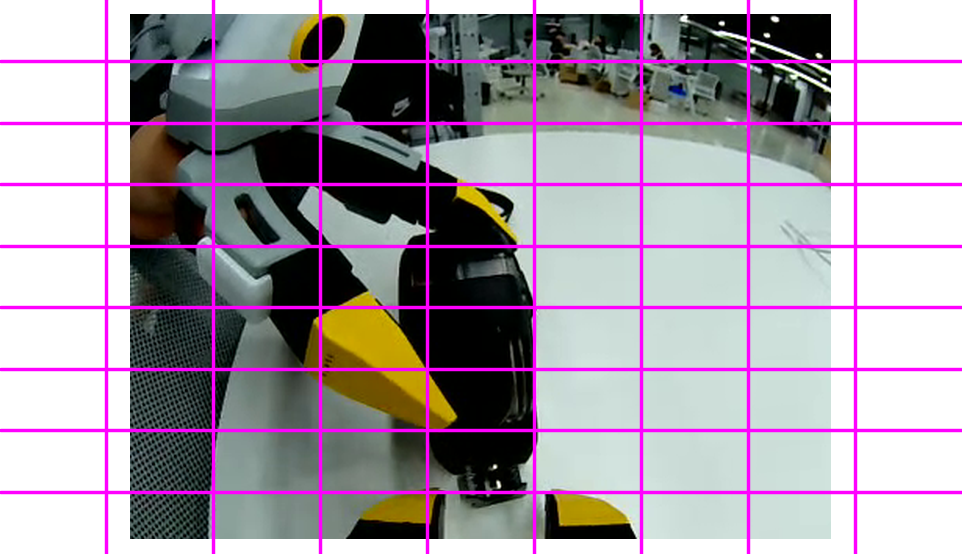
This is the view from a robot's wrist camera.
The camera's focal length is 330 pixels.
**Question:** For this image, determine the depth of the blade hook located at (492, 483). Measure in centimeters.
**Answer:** 11.9 cm

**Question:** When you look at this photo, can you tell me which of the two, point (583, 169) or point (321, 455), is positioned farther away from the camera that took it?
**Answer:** point (583, 169)

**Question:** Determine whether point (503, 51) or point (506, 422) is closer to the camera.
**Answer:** point (506, 422)

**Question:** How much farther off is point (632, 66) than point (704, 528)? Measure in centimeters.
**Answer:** 325.8 cm

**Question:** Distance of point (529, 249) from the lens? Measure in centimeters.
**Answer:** 25.0 cm

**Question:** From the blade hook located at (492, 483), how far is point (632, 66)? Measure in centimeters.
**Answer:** 475.3 cm

